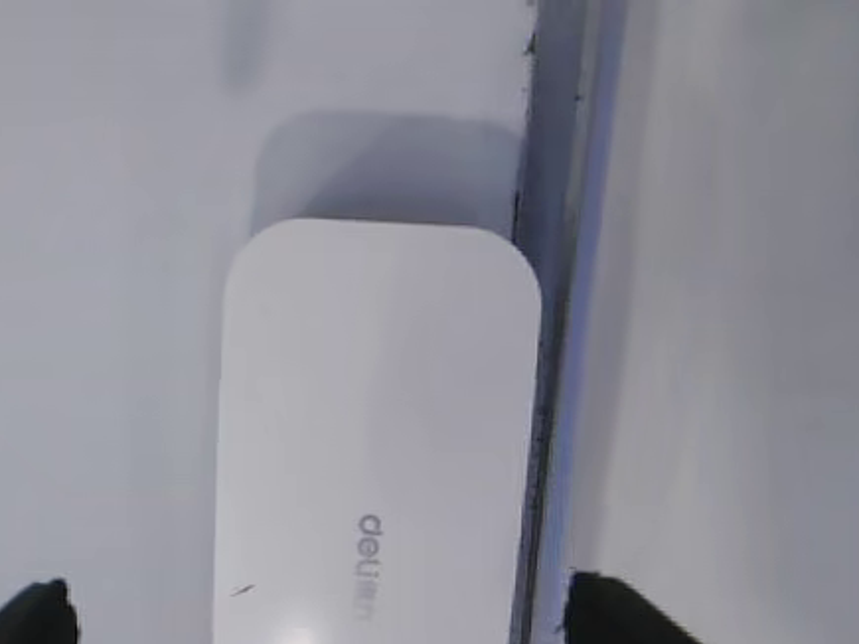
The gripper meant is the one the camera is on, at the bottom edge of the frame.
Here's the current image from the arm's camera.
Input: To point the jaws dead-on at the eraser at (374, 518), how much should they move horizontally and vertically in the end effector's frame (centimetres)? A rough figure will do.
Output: Move the gripper 1 centimetre right and 2 centimetres down.
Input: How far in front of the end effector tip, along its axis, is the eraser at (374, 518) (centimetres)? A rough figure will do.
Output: 7 centimetres from the fingertips.
